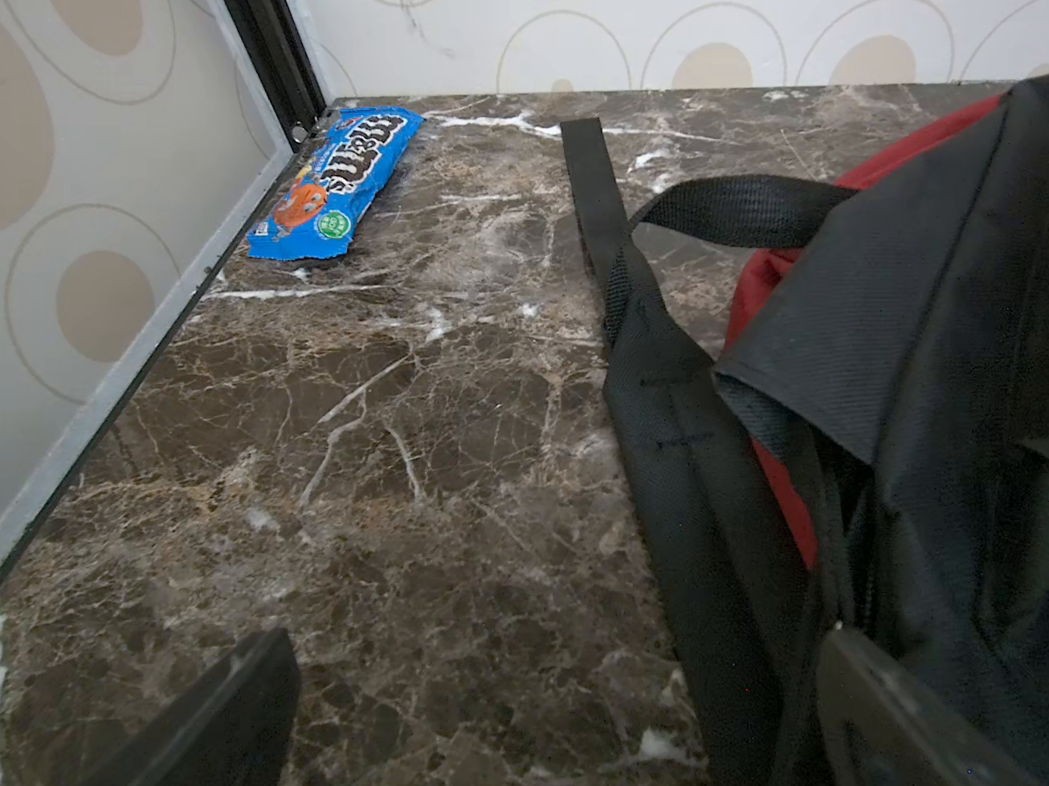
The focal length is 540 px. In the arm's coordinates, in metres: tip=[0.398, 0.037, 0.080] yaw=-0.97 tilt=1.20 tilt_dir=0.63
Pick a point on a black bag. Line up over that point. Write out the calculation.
Black bag: pixel (936, 372)
Spot straight below the gripper: (575, 731)
Error right in the image ≈ 0.098 m
Error up in the image ≈ 0.063 m
Image right, in the arm's axes = (cos(yaw), sin(yaw)) = (cos(-0.97), sin(-0.97)) = (0.565, -0.825)
Image up, in the arm's axes = (-sin(yaw), cos(yaw)) = (0.825, 0.565)
Move = error right × image right + error up × image up = 0.098 × (0.565, -0.825) + 0.063 × (0.825, 0.565) = (0.107, -0.045) m
Goal = tip + move = (0.398, 0.037) + (0.107, -0.045) = (0.505, -0.008) m
Length of the move = √(0.107² + (-0.045)²) = 0.116 m
Lined up to begin with (within 0.02 m)? 0.116 ≥ 0.02, so no
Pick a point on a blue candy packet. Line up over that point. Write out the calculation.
Blue candy packet: pixel (309, 225)
Spot straight below the gripper: (575, 731)
Error right in the image ≈ -0.134 m
Error up in the image ≈ 0.209 m
Image right, in the arm's axes = (cos(yaw), sin(yaw)) = (cos(-0.97), sin(-0.97)) = (0.565, -0.825)
Image up, in the arm's axes = (-sin(yaw), cos(yaw)) = (0.825, 0.565)
Move = error right × image right + error up × image up = -0.134 × (0.565, -0.825) + 0.209 × (0.825, 0.565) = (0.097, 0.229) m
Goal = tip + move = (0.398, 0.037) + (0.097, 0.229) = (0.495, 0.266) m
Length of the move = √(0.097² + 0.229²) = 0.249 m
Lined up to begin with (within 0.02 m)? 0.249 ≥ 0.02, so no
